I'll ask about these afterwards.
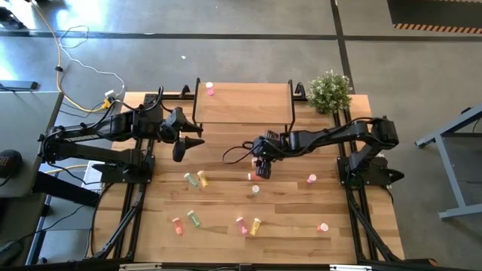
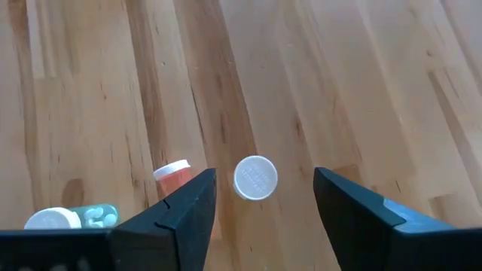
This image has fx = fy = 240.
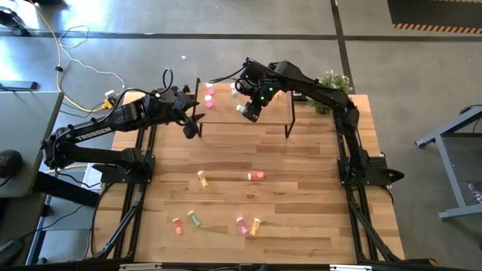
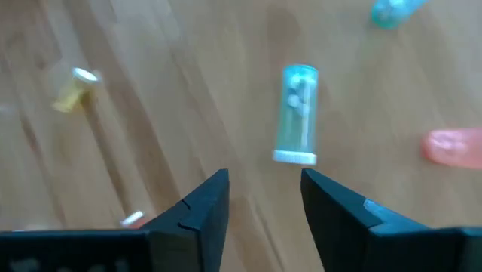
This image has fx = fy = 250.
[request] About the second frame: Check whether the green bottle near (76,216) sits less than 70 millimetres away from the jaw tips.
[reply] No.
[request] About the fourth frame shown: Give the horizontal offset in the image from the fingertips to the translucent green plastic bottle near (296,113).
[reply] Estimate: 25 millimetres right.
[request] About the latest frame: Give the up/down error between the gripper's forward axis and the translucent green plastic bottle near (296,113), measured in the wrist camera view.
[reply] It's 9 millimetres up.
